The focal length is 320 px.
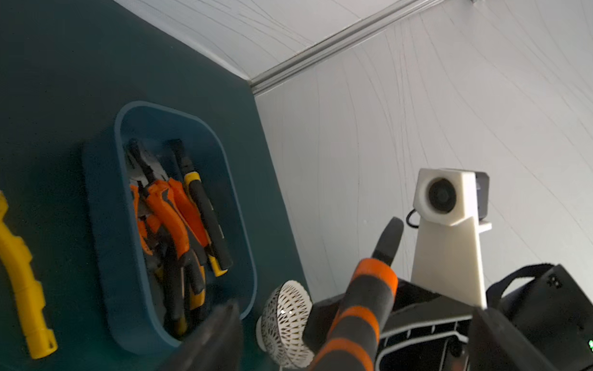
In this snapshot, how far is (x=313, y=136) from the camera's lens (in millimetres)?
767

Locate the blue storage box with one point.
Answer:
(120,255)

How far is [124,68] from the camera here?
0.465 m

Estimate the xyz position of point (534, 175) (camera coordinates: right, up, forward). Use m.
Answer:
(0.464, 0.016, 0.559)

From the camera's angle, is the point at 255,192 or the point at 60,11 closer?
the point at 60,11

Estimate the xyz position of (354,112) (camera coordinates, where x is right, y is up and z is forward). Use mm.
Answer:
(136, 160, 727)

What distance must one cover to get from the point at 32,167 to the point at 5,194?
1.22 inches

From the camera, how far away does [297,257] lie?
709 millimetres

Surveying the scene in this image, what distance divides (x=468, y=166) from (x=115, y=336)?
59.8cm

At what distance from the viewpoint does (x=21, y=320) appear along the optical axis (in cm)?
29.5

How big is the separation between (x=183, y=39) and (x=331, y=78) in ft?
1.055

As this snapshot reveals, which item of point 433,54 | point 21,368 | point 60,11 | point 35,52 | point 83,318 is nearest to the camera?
point 21,368

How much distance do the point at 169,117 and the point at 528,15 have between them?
704mm

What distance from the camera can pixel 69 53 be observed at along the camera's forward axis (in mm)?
403

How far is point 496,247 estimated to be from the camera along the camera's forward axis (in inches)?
23.06

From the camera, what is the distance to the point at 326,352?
9.1 cm

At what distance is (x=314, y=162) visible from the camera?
76.2 cm

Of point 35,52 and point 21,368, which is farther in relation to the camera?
point 35,52
